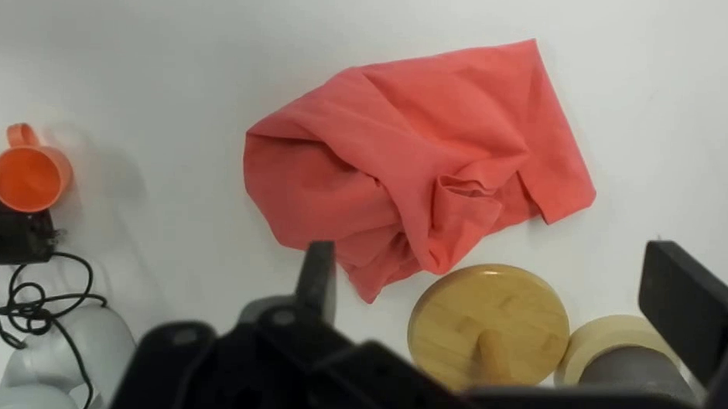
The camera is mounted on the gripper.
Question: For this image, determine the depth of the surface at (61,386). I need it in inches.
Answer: 22.2in

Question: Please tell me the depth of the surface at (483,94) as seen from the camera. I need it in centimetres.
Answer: 45.6cm

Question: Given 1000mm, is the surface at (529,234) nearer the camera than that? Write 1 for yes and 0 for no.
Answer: 1

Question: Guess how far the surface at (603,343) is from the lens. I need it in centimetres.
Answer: 58.0cm

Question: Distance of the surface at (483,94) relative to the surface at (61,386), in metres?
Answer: 0.484m

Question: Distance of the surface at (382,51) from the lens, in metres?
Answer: 0.484m

